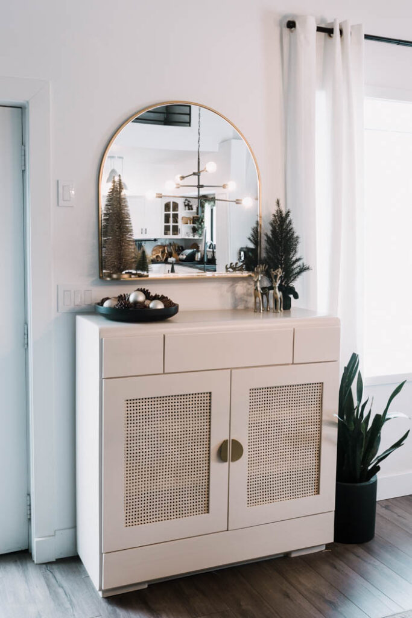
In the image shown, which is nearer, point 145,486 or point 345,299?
point 145,486

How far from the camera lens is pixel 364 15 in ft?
10.2

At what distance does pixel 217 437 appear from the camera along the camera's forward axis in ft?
8.11

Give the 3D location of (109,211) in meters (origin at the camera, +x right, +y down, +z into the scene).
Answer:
(-0.42, -0.43, 2.66)

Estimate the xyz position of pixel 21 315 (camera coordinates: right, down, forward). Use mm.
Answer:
(-811, 28, 2672)

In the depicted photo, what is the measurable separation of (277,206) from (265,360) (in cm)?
85

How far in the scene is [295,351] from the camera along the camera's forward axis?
2.59 meters

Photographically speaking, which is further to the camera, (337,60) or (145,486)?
(337,60)

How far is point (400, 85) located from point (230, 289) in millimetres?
1455

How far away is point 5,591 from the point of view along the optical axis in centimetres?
242

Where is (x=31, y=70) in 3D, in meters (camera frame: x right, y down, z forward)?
(-0.71, -0.97, 2.49)

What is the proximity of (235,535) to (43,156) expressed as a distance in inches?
70.0

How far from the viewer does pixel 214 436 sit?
247 centimetres

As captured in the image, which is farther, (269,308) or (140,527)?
(269,308)

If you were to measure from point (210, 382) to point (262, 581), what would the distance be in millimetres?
864

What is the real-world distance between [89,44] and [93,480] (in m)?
1.80

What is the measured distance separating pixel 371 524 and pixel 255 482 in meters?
0.71

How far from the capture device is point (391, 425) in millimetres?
3404

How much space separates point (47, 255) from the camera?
259 centimetres

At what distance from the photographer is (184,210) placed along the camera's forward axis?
2797mm

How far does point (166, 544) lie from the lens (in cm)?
243
